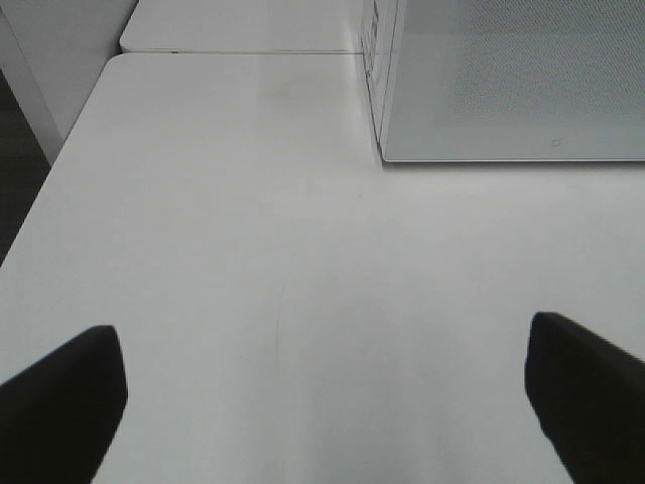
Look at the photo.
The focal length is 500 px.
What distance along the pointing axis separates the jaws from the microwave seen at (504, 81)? 373 mm
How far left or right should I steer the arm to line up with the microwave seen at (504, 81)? 175 mm to the right
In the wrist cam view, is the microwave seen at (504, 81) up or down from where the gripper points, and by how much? 28 mm up
